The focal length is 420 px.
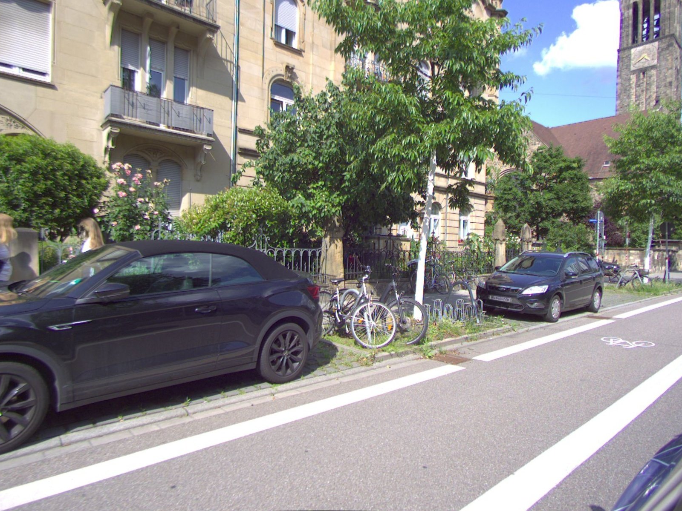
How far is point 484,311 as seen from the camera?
1047 cm

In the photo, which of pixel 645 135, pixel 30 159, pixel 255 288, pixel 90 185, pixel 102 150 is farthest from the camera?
pixel 645 135

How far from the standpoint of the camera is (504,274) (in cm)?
1043

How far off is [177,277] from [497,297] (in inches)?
286

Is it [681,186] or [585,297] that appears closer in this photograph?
[585,297]

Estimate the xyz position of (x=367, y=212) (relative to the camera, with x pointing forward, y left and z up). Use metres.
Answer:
(11.63, -0.72, 1.13)

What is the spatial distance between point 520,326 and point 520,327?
0.08 m

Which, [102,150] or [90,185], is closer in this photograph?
[90,185]

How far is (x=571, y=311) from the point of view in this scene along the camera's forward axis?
11239 mm

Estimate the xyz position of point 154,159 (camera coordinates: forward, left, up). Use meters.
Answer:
(13.53, 6.09, 3.02)

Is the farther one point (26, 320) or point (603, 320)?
point (603, 320)

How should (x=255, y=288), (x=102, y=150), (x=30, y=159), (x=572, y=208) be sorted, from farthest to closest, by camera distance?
(x=572, y=208) → (x=102, y=150) → (x=30, y=159) → (x=255, y=288)

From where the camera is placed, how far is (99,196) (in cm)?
995

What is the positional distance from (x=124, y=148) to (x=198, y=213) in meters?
5.30

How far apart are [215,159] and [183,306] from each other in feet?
39.2

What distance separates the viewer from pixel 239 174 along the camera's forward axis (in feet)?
41.7

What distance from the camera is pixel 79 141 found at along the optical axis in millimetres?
12003

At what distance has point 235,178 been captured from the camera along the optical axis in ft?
50.9

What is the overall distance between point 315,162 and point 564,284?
640 cm

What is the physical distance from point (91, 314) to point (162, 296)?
0.57 meters

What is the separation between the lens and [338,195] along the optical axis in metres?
10.8

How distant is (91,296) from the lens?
3.40m

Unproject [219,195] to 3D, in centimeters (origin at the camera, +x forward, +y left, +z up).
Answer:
(996, 290, 138)
